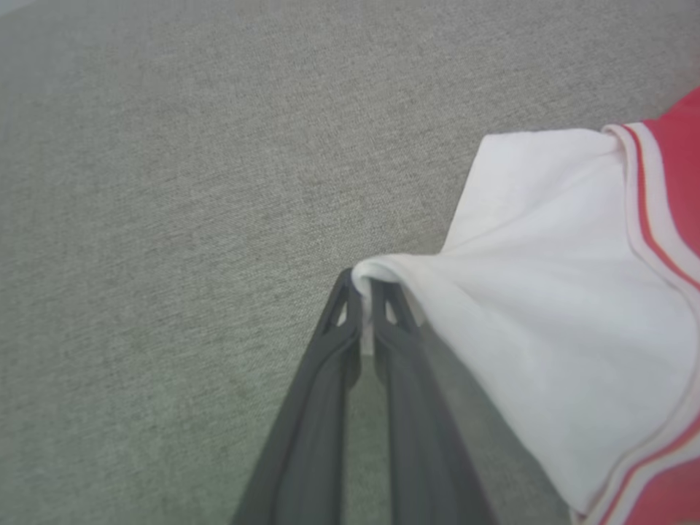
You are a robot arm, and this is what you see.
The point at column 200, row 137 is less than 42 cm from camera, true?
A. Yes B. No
A

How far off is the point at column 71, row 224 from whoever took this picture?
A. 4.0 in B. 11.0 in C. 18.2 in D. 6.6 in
D

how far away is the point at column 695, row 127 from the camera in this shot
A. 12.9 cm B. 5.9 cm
A

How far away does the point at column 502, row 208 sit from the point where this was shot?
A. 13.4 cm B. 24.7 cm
A

